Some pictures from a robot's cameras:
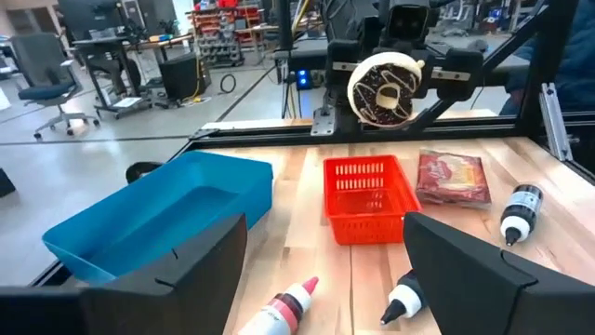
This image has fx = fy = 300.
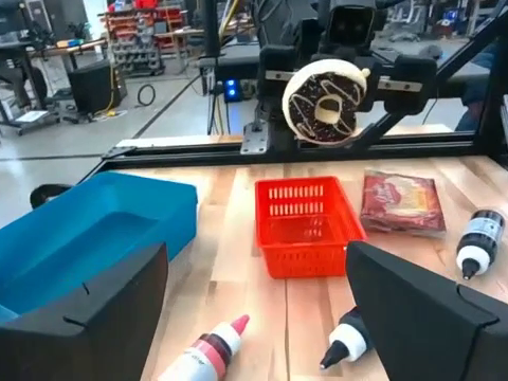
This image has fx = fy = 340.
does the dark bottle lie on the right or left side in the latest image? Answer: Right.
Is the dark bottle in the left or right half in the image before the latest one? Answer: Right.
